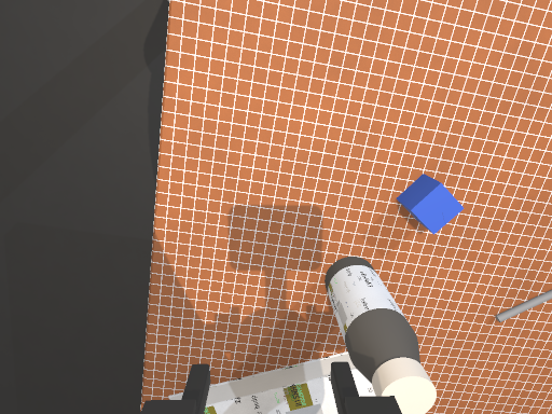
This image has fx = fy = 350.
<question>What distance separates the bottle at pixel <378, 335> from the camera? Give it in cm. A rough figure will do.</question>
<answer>20</answer>
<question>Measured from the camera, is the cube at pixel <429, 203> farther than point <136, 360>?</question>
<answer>No</answer>
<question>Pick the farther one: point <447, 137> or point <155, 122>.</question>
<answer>point <155, 122></answer>
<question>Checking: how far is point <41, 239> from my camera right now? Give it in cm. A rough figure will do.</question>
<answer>91</answer>
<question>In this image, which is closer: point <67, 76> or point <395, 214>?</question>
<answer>point <395, 214></answer>
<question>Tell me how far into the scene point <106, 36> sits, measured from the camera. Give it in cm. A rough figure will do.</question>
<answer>77</answer>
